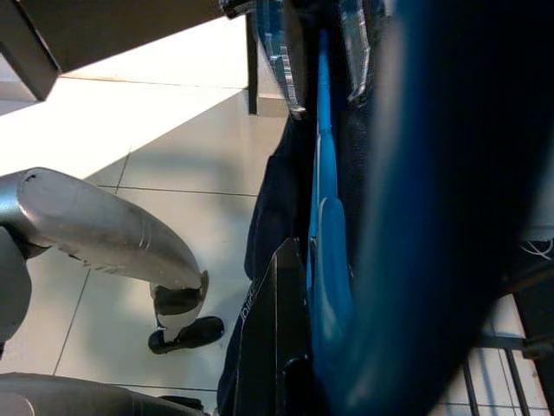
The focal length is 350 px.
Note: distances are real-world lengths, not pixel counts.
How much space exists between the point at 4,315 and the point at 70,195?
13.3cm

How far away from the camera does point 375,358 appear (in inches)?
2.54

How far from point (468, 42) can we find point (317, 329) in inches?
2.62

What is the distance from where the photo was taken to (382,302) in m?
0.07

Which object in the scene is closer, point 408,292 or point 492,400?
point 408,292

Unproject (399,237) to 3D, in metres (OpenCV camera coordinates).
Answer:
(0.024, 0.007, 0.068)

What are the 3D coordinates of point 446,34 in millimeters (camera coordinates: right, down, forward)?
(35, -35, 73)

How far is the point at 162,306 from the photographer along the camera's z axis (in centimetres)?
61.4

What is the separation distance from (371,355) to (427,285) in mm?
17

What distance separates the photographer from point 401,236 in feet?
0.22

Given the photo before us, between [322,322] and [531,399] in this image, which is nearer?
[322,322]

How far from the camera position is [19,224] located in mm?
347

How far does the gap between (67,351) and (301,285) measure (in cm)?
97.1

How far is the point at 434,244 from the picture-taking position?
6.5cm

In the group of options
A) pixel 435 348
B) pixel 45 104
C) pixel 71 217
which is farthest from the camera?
pixel 45 104

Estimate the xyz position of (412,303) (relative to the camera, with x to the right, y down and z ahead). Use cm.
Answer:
(2.5, 1.9, 6.3)

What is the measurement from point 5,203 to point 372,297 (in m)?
0.40

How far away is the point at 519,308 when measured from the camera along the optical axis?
3.034 feet

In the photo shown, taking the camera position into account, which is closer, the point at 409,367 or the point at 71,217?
the point at 409,367

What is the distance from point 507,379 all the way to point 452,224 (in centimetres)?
103.5

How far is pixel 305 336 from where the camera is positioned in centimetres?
7.1

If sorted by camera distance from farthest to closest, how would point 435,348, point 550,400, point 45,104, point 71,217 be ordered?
1. point 45,104
2. point 550,400
3. point 71,217
4. point 435,348

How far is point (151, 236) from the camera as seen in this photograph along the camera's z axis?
0.48m
